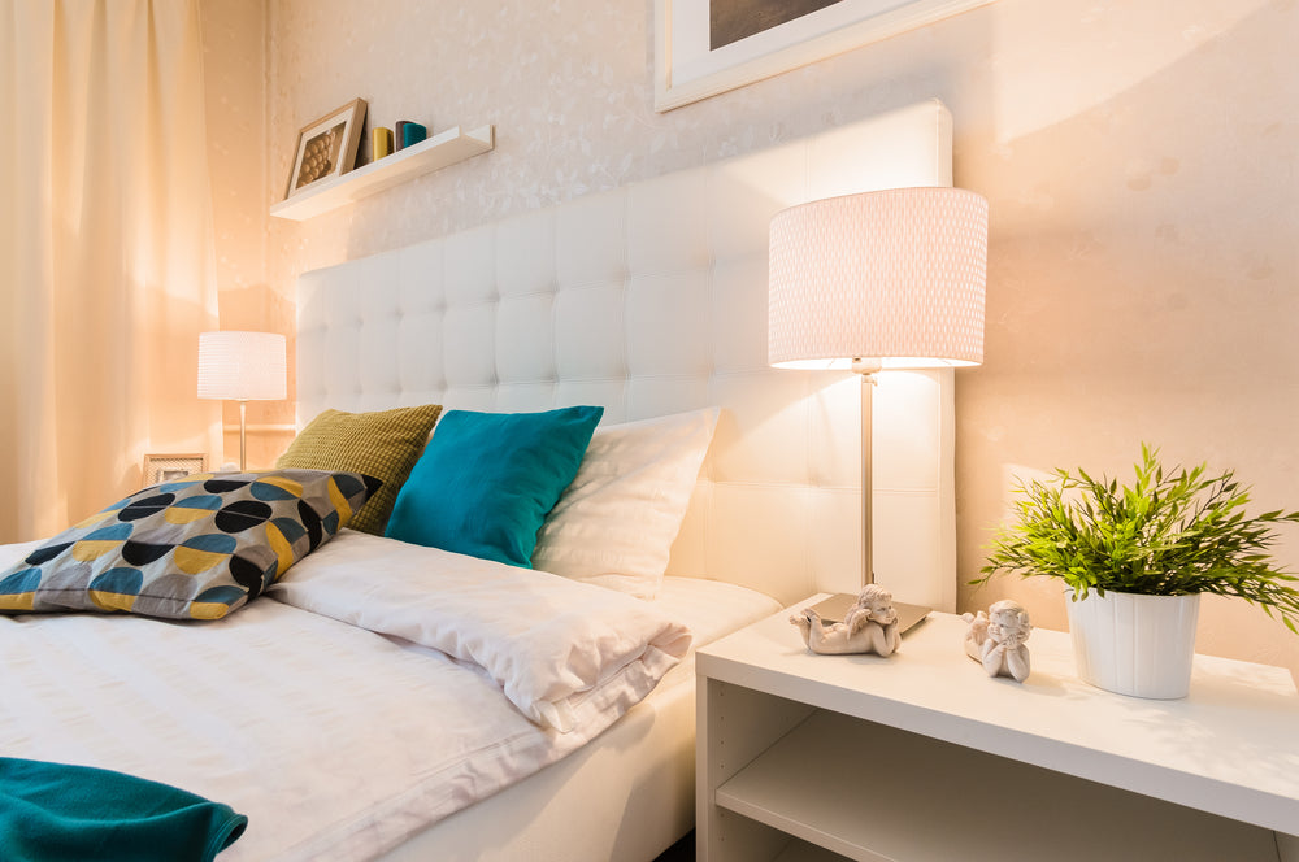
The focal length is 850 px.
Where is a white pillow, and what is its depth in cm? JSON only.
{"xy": [626, 503], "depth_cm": 139.2}
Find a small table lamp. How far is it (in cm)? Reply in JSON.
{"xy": [877, 300], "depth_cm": 104.7}
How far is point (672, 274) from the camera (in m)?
1.57
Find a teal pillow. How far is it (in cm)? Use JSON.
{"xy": [492, 482], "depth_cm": 138.2}
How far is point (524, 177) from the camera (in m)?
2.00
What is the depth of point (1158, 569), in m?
0.89
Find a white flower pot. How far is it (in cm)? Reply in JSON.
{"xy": [1134, 641], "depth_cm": 90.4}
